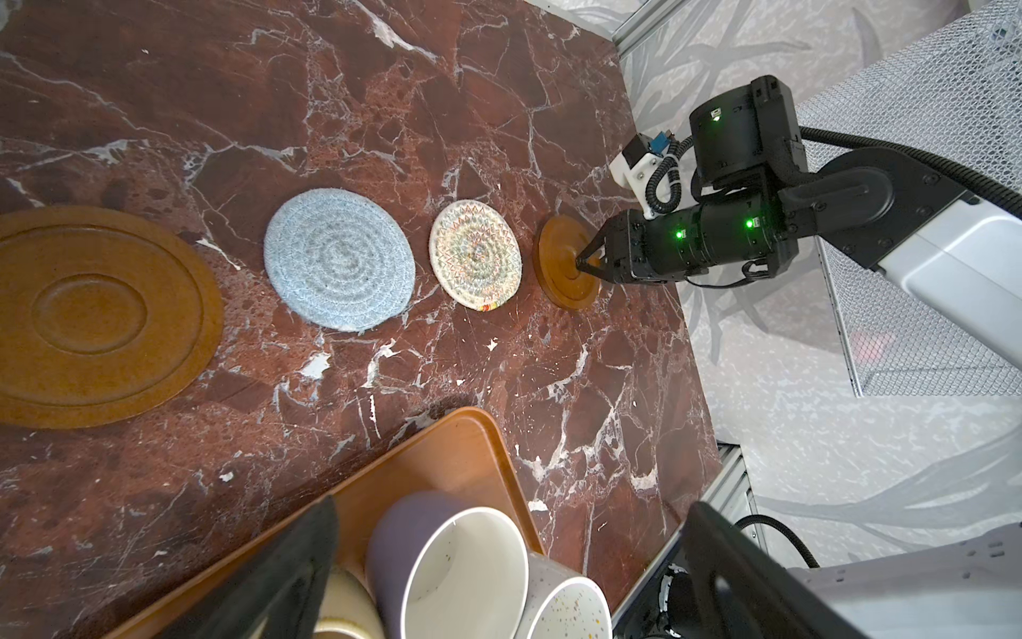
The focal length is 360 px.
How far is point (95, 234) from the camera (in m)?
0.195
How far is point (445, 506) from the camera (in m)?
0.228
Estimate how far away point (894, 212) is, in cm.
22.5
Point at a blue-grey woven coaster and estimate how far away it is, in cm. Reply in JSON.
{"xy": [335, 247], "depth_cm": 27.4}
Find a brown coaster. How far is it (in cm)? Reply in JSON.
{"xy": [112, 304], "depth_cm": 19.7}
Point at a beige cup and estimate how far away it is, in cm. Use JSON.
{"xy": [349, 617], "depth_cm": 17.3}
